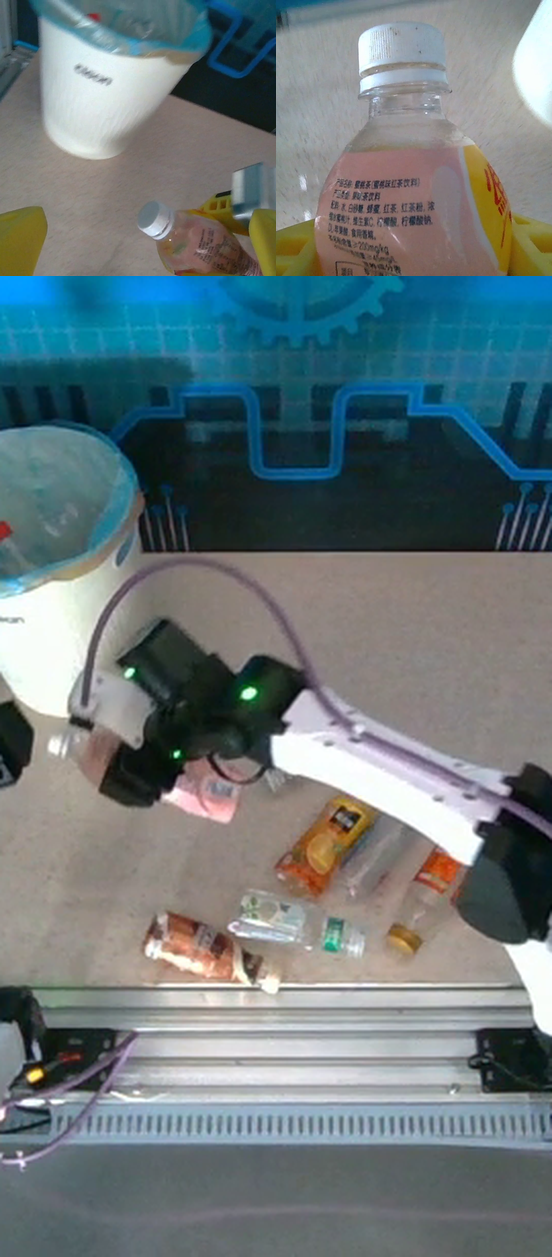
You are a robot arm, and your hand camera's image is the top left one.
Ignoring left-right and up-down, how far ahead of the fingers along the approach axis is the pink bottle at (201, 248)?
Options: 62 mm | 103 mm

62 mm

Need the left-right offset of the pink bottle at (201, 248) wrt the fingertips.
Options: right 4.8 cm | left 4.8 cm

right 4.8 cm

